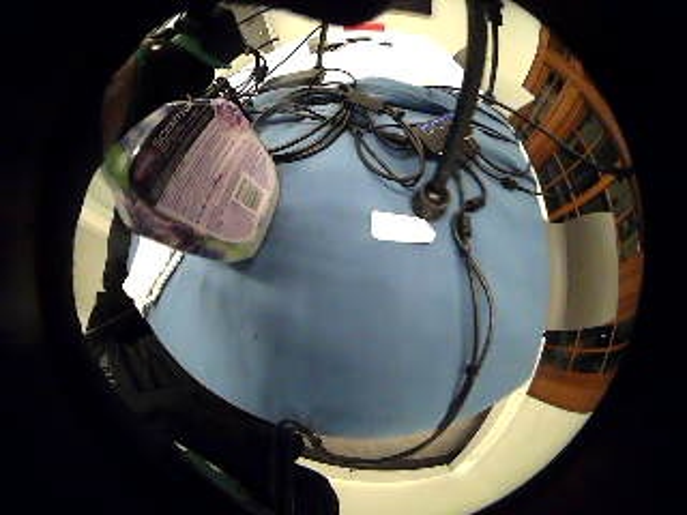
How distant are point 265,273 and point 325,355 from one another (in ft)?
0.304

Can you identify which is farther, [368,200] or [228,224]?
[368,200]

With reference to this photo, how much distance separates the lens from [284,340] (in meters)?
0.129

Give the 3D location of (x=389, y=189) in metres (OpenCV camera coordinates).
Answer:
(0.040, -0.056, 0.149)

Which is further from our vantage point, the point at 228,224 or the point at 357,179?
the point at 357,179

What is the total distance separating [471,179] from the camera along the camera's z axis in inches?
5.77

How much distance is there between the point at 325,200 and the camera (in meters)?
0.152

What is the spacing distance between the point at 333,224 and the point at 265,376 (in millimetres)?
168

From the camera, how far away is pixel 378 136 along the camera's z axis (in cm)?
15.3

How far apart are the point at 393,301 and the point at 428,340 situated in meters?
0.047

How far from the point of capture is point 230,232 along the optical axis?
110mm

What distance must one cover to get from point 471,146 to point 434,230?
119 millimetres

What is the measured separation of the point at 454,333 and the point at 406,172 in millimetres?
162

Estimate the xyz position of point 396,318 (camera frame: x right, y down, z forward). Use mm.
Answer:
(39, 59, 125)

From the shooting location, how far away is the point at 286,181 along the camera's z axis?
16.1 centimetres

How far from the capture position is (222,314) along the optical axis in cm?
13.9

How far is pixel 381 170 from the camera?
0.503ft

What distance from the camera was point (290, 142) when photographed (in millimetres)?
145

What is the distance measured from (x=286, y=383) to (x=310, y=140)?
0.265m

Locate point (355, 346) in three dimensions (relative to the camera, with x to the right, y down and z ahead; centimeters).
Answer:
(0.6, 8.3, 12.3)
